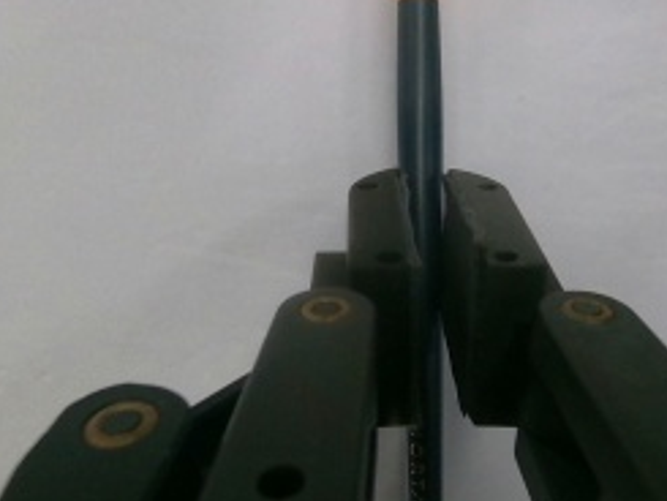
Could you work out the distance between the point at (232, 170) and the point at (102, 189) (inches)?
0.9 inches
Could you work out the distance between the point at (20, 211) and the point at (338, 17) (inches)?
2.7 inches
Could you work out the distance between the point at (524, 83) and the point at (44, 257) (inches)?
3.7 inches
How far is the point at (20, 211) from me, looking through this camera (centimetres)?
11.1 centimetres
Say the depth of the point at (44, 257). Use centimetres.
11.0 centimetres
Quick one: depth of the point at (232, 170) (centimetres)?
11.2 centimetres
